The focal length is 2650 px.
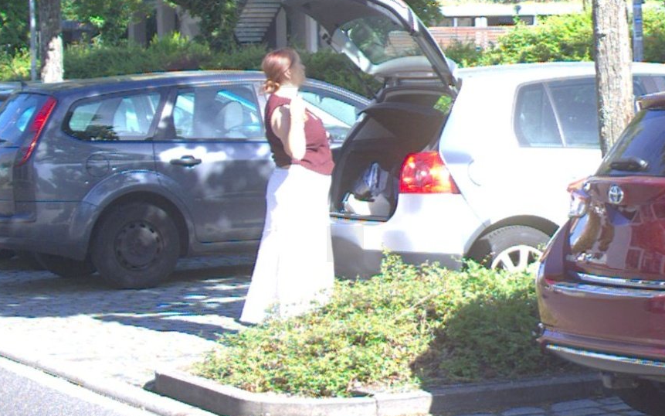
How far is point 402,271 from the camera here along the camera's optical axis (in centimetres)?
1455

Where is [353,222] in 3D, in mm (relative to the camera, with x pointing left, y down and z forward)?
(-115, 79, 14514)

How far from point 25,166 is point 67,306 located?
3.72 ft

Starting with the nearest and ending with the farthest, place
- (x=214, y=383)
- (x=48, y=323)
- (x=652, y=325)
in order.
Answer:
1. (x=652, y=325)
2. (x=214, y=383)
3. (x=48, y=323)

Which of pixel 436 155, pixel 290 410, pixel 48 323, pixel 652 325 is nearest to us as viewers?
pixel 652 325

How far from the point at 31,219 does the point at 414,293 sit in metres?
6.66

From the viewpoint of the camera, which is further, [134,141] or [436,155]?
[134,141]

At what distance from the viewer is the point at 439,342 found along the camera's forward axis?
40.6ft

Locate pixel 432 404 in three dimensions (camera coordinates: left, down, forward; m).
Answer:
(-0.44, 0.86, 11.72)

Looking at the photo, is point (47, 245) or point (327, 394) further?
point (47, 245)

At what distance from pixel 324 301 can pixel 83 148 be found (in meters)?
6.41

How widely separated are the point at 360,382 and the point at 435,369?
14.1 inches

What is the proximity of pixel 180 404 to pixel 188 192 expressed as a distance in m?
5.88

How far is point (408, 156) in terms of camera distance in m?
15.4

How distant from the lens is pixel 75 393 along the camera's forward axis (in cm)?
1386

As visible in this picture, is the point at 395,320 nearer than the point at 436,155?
Yes

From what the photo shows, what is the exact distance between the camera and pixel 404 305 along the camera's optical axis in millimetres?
12499

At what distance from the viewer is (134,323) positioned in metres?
17.0

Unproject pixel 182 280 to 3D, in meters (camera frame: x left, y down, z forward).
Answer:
(1.06, 0.51, 18.77)

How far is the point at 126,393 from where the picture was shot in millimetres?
13554

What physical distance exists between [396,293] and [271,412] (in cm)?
114

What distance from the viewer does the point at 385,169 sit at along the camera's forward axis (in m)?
15.5

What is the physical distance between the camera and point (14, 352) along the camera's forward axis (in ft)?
51.6
